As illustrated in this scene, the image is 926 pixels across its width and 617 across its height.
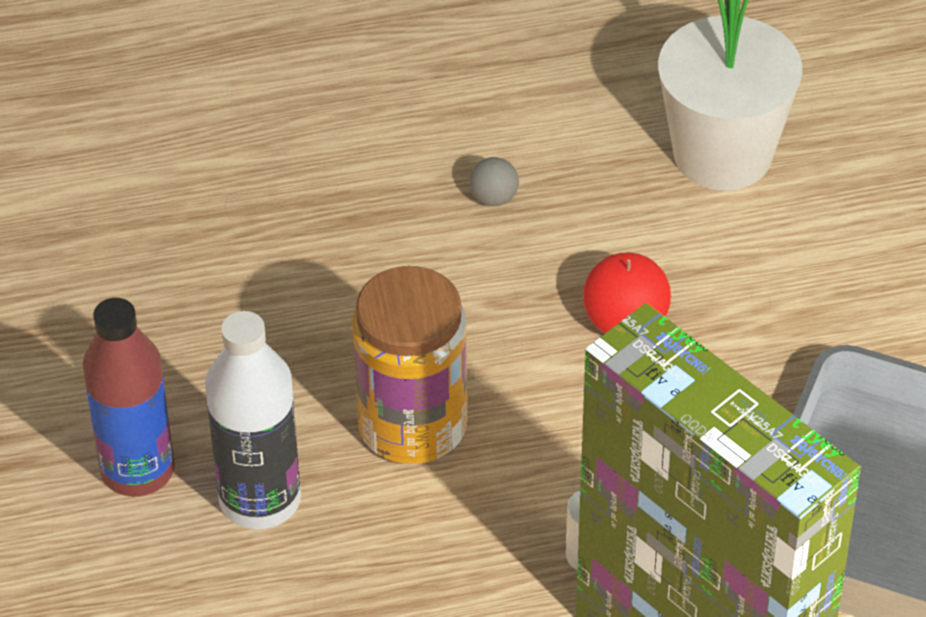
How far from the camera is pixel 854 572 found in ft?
7.174

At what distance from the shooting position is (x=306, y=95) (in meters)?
2.554

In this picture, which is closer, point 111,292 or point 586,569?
point 586,569

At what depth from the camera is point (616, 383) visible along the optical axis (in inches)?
77.63

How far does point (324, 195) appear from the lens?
8.146 feet

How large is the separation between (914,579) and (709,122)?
407 millimetres

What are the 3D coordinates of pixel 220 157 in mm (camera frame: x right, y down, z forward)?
(-199, -124, 2510)

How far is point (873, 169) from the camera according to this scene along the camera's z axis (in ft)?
8.189

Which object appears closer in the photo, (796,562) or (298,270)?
(796,562)

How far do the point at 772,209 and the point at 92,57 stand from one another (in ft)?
1.933

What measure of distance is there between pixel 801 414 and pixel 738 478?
14.42 inches

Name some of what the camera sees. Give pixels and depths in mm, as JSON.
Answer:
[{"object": "ball", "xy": [494, 181], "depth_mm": 2444}]

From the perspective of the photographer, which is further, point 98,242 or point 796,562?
point 98,242

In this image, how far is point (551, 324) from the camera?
239.4 centimetres

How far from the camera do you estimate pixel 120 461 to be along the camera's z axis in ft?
7.407

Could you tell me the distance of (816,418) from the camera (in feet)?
7.639

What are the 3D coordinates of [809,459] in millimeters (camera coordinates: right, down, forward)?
(217, 95, 1918)

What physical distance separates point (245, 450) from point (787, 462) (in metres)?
0.455
